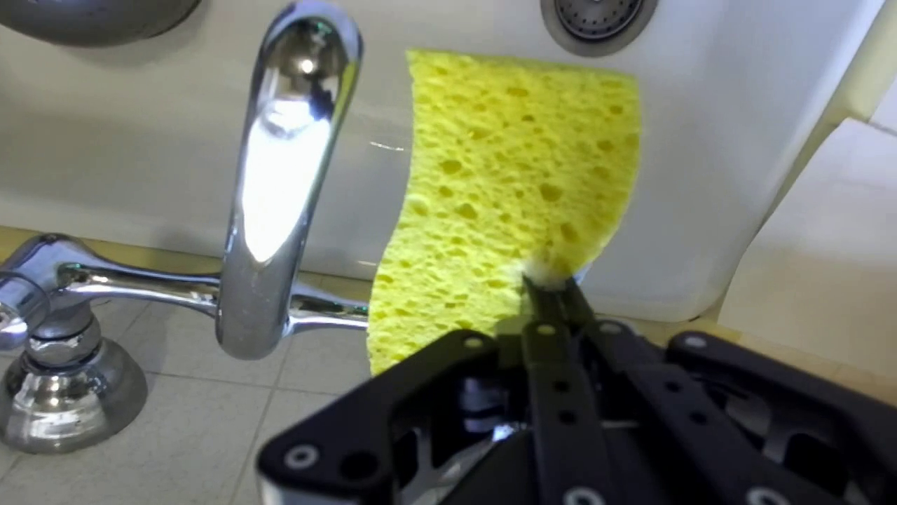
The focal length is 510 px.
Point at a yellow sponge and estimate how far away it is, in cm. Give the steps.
Pixel: (512, 175)
Endpoints: (402, 209), (610, 240)
Apparent size = √((610 − 402)² + (240 − 209)²) = 210 px
Actual size ≈ 5.9 cm
Depth = focal length × actual size ÷ apparent size = 510 × 5.9 ÷ 210 = 14.3 cm
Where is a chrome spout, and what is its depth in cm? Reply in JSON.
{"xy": [279, 175], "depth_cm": 16.4}
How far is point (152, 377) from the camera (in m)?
0.32
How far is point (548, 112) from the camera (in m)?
0.14
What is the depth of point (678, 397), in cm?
9.5
